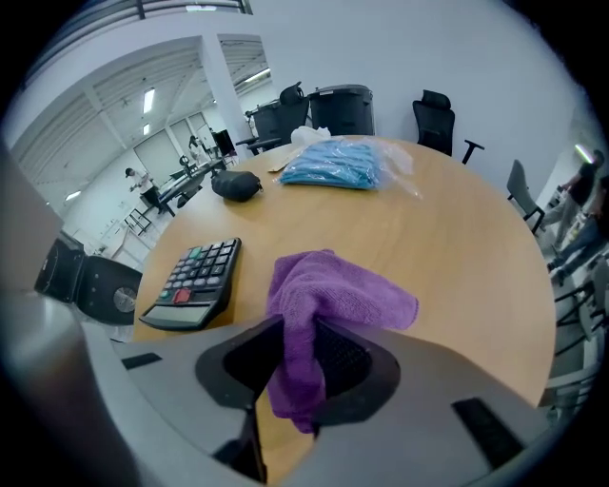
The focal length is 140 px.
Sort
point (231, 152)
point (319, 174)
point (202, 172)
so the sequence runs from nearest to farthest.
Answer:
1. point (319, 174)
2. point (202, 172)
3. point (231, 152)

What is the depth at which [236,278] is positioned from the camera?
176 millimetres

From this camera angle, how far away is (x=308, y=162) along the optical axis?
281 mm

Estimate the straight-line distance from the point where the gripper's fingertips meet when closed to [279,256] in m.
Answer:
0.091

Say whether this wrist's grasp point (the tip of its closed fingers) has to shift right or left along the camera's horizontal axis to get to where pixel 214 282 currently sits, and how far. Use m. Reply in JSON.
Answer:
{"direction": "left", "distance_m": 0.093}

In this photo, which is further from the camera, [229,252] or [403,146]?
[403,146]

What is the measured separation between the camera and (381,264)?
0.152 m

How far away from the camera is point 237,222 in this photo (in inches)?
9.96

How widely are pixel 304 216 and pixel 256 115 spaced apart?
1975mm

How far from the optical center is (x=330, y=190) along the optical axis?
0.261m

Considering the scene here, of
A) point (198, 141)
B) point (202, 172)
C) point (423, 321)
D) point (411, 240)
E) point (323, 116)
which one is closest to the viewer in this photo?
point (423, 321)

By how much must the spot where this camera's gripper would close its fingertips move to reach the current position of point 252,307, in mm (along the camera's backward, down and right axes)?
(-41, 14, -46)

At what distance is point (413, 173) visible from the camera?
26.7 centimetres

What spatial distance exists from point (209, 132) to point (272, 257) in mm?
5569

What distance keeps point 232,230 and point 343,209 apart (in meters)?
0.194

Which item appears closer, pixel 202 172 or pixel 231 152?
pixel 202 172

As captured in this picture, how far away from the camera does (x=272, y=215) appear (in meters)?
0.244

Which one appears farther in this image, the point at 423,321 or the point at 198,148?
the point at 198,148

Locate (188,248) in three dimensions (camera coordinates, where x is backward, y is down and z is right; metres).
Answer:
(-0.236, 0.004, -0.215)

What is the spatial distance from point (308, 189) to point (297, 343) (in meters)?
0.262

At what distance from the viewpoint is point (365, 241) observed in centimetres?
17.6

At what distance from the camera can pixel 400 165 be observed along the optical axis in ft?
0.890

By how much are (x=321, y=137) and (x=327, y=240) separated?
0.446 meters

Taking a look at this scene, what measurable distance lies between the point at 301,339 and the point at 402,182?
12.86 inches

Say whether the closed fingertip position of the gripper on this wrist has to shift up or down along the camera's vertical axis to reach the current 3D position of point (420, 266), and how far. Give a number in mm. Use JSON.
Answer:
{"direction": "up", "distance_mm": 29}

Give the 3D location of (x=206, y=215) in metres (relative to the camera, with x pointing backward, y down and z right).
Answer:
(-0.301, -0.074, -0.222)

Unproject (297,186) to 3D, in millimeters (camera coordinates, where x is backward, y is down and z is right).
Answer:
(-292, -128, -7)
